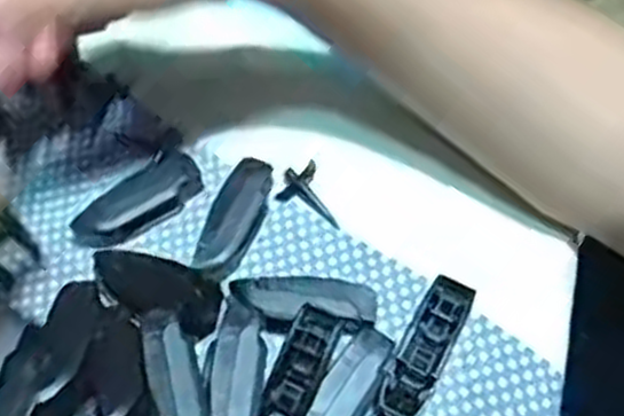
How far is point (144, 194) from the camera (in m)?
0.362
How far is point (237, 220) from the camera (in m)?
0.348
